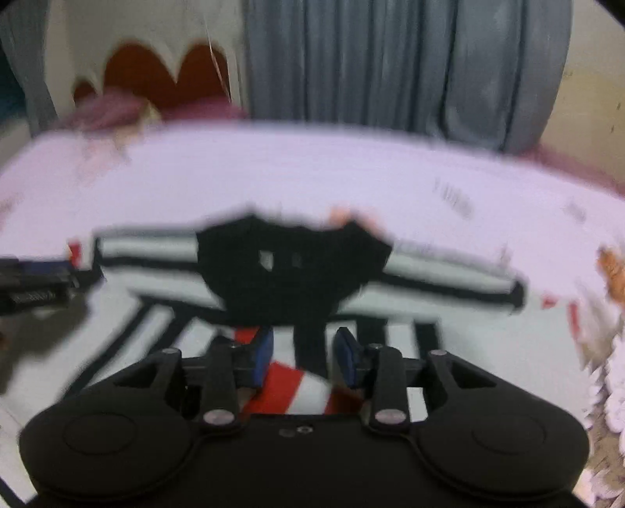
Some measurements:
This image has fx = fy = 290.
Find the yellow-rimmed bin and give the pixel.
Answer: This photo doesn't show any yellow-rimmed bin.
I need to know which is nearer the camera, pixel [354, 35] or pixel [362, 106]. Tell me briefly.
Answer: Pixel [354, 35] is nearer the lens.
camera to pixel [387, 33] distance pls
Tell me briefly.
Answer: Its depth is about 91.6 cm.
Point to the collar, then give the depth in cm.
Answer: [289, 266], 21.0 cm
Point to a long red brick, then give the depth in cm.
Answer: This image doesn't seem to have a long red brick in it.
